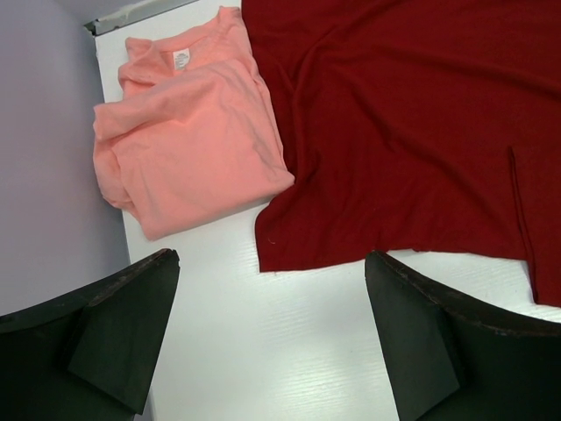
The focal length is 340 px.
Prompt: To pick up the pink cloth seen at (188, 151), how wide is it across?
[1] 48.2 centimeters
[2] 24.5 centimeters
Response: [2]

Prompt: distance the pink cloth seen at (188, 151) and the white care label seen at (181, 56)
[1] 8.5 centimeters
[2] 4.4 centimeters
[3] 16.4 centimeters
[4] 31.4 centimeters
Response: [3]

